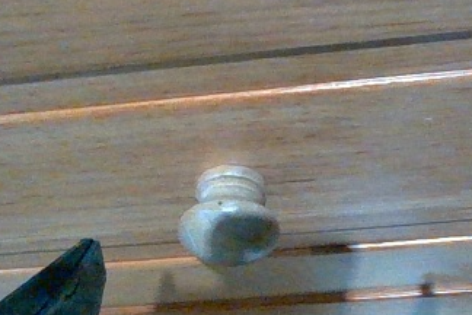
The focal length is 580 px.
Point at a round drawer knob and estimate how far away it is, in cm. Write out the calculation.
Pixel: (229, 229)
Opposite edges: (229, 166), (229, 264)
Size in the image = 264 - 166 = 98 px
Actual size: about 2.3 cm
Distance from the camera = focal length * actual size / size in the image = 580 * 2.3 / 98 = 13.6 cm
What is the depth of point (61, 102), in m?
0.118
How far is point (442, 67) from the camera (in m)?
0.112
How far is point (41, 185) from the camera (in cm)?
13.8
